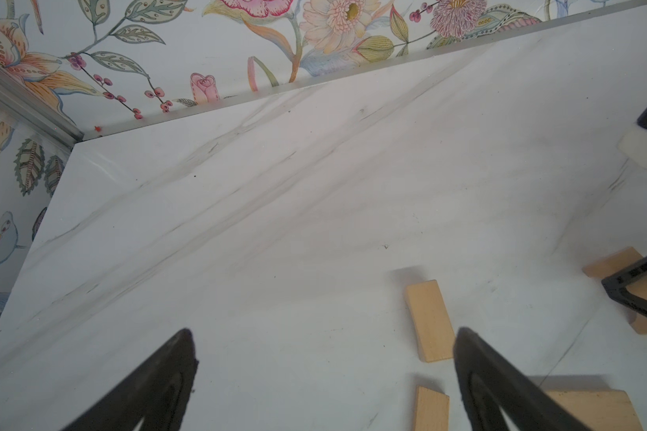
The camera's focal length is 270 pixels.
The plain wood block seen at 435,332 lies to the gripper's right.
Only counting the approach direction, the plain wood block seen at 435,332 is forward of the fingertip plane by 9.2 centimeters.
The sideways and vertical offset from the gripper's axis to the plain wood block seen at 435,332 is 9.7 centimeters to the right and 11.6 centimeters down.
